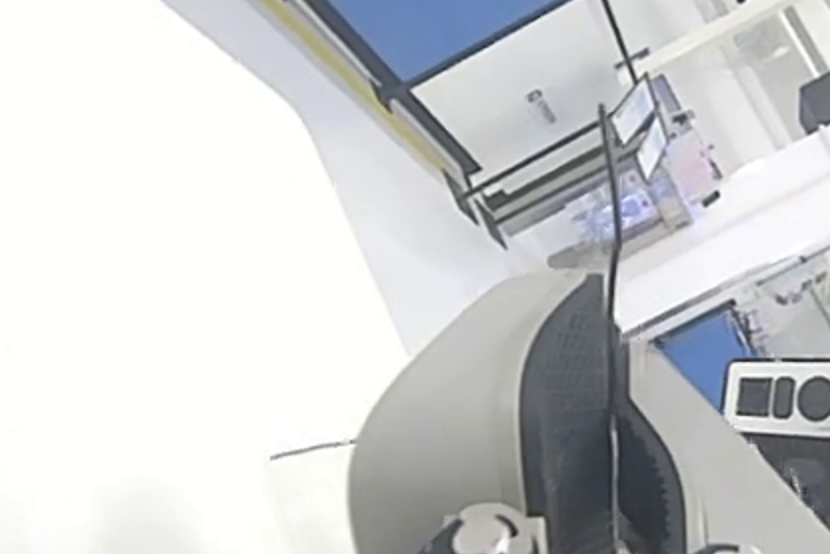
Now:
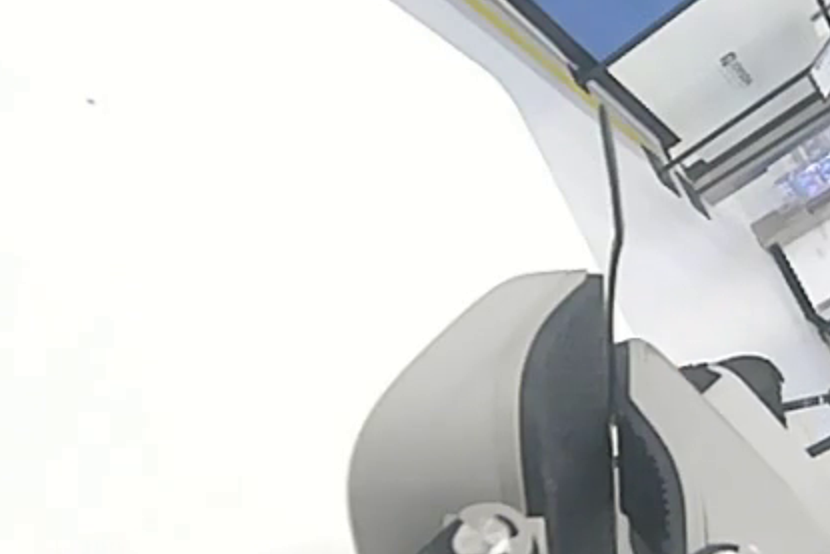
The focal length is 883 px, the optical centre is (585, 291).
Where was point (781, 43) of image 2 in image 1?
[585, 87]
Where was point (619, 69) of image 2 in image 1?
[423, 91]
